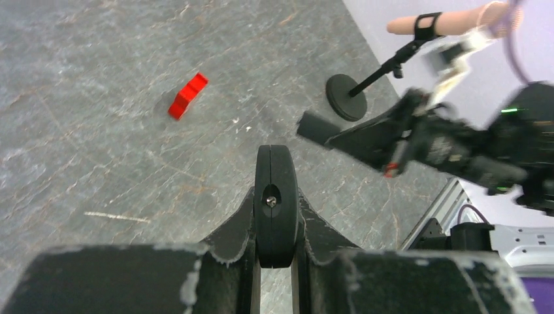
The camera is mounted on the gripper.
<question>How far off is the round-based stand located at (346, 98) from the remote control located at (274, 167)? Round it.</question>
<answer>around 57 centimeters</answer>
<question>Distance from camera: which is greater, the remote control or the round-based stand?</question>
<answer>the round-based stand</answer>
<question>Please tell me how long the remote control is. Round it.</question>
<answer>around 4 centimeters</answer>
